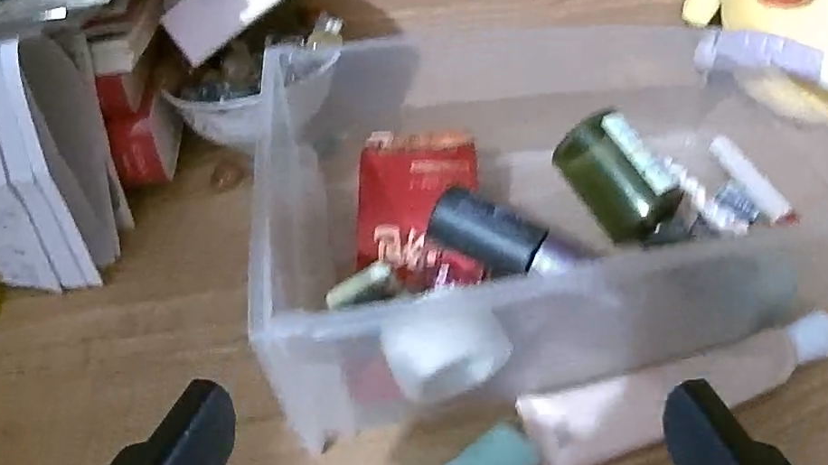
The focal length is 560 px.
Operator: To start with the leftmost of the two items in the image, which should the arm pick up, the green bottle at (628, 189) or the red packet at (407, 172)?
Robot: the red packet
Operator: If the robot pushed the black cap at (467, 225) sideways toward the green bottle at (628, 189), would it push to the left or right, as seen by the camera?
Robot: right
